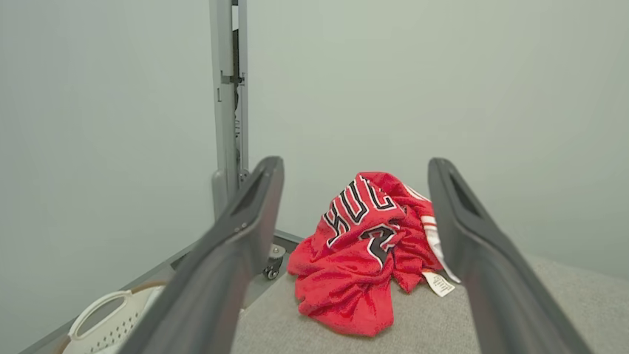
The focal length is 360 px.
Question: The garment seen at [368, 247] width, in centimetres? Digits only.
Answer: 13.3

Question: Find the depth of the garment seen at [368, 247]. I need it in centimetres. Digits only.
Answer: 39.3

